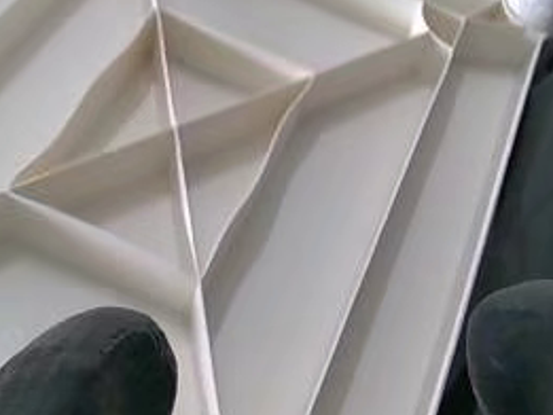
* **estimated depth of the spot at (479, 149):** 62 cm
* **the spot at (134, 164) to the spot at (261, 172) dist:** 8 cm
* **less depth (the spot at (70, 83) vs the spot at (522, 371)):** the spot at (522, 371)
